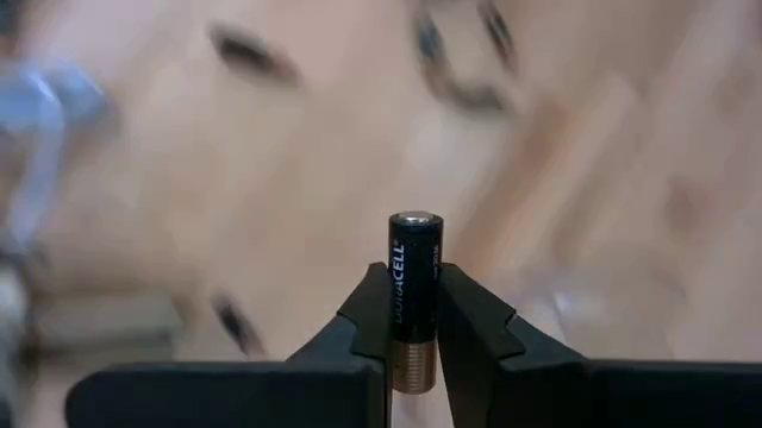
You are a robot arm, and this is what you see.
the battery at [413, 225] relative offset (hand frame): left by 0 cm; up by 2 cm; back by 1 cm
